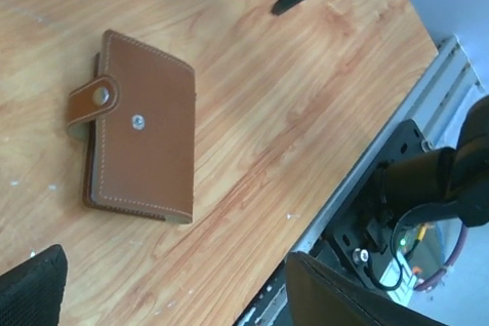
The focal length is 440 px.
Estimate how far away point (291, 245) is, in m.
0.349
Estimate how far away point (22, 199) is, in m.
0.245
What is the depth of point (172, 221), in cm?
28.8
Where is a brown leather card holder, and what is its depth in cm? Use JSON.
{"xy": [130, 116], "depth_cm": 25.6}
